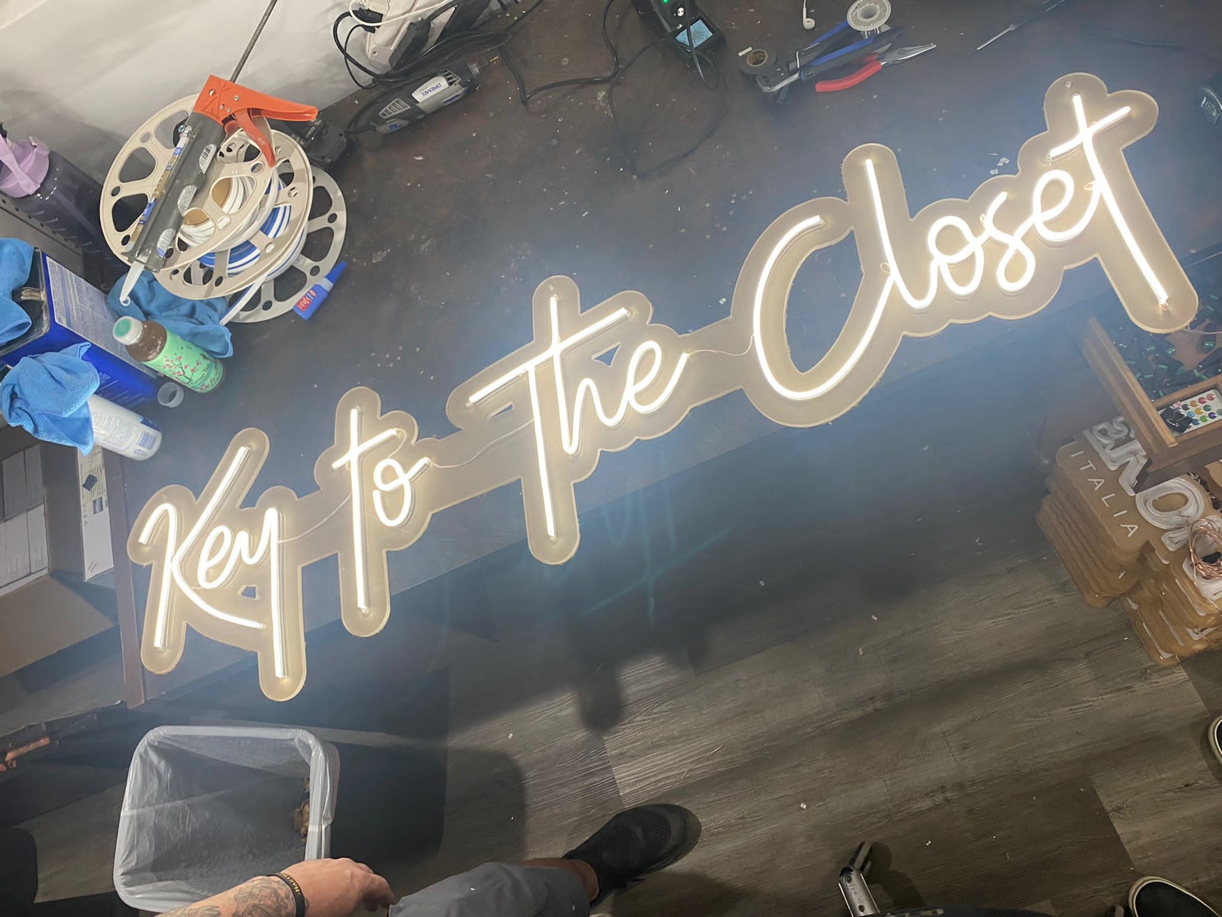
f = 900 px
### Checking: how far is the orange-handled caulk gun @ (196, 161) from my camera right now? Roughly is fine.
about 1.2 metres

### what depth is the blue rag @ (178, 314) at
Roughly is fine.
about 1.3 metres

### Which object has the greater depth, the red-handled pliers or the black shoe @ (637, 845)?
the black shoe

### Compute the depth difference, the point at (429, 711) minus the power tool @ (421, 98). Roughly is fine.
about 0.4 metres

### I want to know how far the point at (611, 540) is from the camera. Roughly is fine.
about 1.7 metres

### what's the real distance the orange-handled caulk gun @ (196, 161) to the red-handled pliers @ (871, 68)
Roughly is fine.
about 0.9 metres

### Guess how far the point at (858, 338) is from the lens. Roughly is fine.
about 1.0 metres

### Does the point at (505, 314) sit beyond the 3 metres mark from the camera?
no

